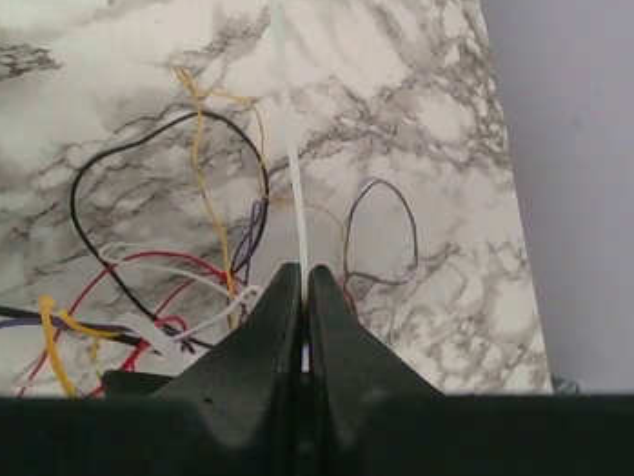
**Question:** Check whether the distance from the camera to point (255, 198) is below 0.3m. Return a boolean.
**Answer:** False

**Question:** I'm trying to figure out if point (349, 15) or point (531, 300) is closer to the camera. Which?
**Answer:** Point (349, 15) is closest.

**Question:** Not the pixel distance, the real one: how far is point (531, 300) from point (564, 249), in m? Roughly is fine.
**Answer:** Looks like 0.11m.

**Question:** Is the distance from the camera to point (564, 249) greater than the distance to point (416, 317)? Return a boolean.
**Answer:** True

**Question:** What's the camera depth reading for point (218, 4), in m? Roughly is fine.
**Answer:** About 0.47m from the camera.

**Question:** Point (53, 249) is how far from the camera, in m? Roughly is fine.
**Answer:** Depth: 0.36m.

